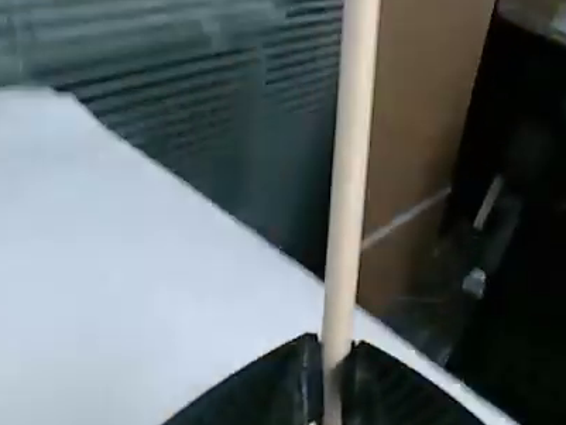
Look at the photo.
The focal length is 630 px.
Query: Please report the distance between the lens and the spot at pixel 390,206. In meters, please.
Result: 1.381m
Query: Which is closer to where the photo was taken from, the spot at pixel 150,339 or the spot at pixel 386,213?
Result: the spot at pixel 150,339
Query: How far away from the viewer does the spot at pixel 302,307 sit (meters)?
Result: 0.519m
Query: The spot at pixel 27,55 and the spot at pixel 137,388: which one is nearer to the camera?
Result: the spot at pixel 137,388
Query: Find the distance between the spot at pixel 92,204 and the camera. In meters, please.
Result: 0.580m
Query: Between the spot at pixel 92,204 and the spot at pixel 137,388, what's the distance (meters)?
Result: 0.202m
